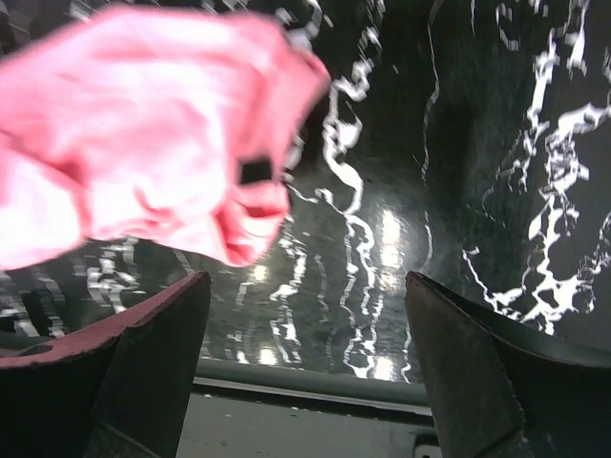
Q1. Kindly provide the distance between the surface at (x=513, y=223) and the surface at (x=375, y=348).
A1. 14.0cm.

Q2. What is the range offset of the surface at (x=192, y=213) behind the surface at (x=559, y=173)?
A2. 4.2cm.

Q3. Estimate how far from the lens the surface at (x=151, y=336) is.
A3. 9.7cm.

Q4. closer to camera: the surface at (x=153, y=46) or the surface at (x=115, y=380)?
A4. The surface at (x=115, y=380).

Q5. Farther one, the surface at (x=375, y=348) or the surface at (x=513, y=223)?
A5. The surface at (x=375, y=348).

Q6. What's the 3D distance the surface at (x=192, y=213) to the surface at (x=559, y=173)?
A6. 24.6cm.

